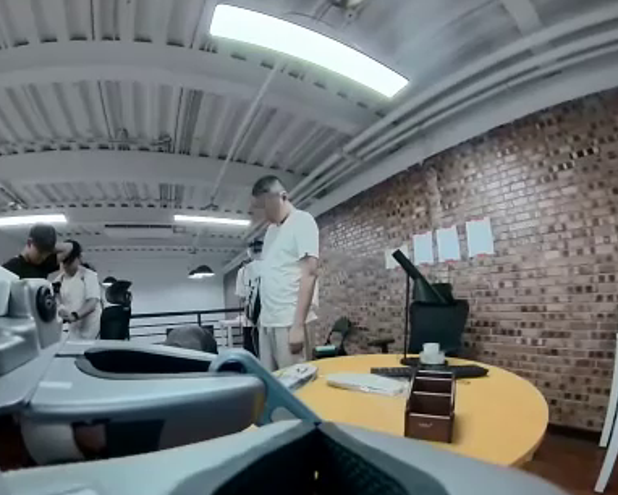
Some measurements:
closer to camera (the point at <279, 288> vs the point at <232, 368>): the point at <232, 368>
sensor-to-knife at <261, 384> distance: 0.11 m
the point at <453, 104> camera range: 1.78 m
the point at <314, 126> depth estimate: 2.77 m
lens-to-point at <529, 241> distance: 1.44 m
Distance (the knife at <261, 384>, the point at <431, 439>): 0.50 m
Euclidean distance the point at <453, 295> to the point at <279, 288>: 1.53 m
deeper object, the point at <453, 295> vs the point at <431, 439>: the point at <453, 295>
